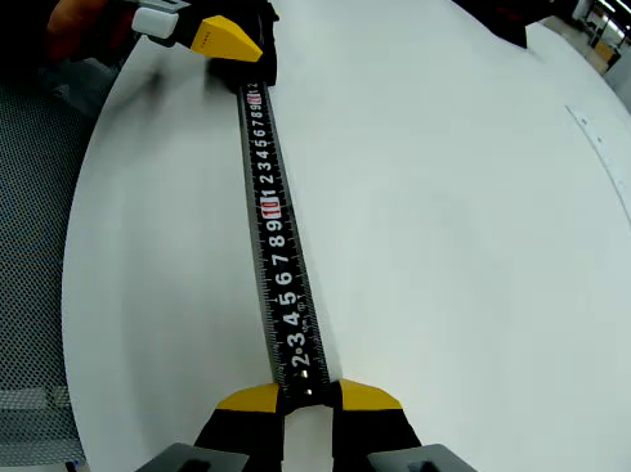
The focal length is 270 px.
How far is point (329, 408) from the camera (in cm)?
12.2
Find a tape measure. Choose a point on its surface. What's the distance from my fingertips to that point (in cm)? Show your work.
Where the fingertips would meet: pixel (316, 371), depth ≈ 12.5 cm
Tape measure: pixel (287, 306), depth ≈ 11.8 cm
Ahead = object depth - fingertip depth = 11.8 - 12.5 = -0.7 cm
Right of the fingertips ≈ -1.3 cm
Down from the fingertips ≈ -3.6 cm
Distance = sqrt(ahead^2 + right^2 + down^2) = sqrt((-0.7)^2 + (-1.3)^2 + (-3.6)^2) = 3.9 cm
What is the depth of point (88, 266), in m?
0.15
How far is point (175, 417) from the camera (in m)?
0.12
